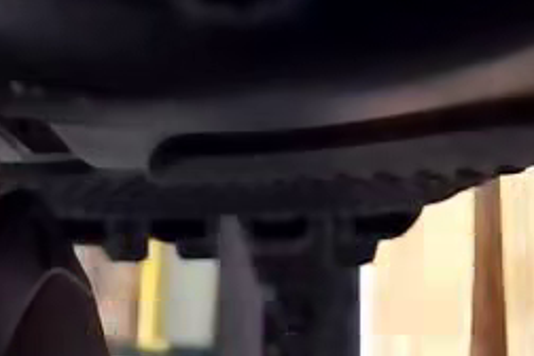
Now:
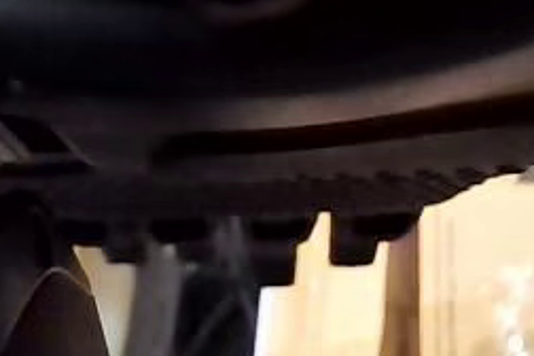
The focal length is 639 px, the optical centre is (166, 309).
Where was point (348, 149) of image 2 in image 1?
on the gripper
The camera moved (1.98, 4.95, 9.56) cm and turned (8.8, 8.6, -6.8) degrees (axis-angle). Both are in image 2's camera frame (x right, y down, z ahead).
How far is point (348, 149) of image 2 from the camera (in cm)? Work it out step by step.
In image 1: it moves with the camera, so can't triangulate
Depth by eye ≈ 6.2 cm
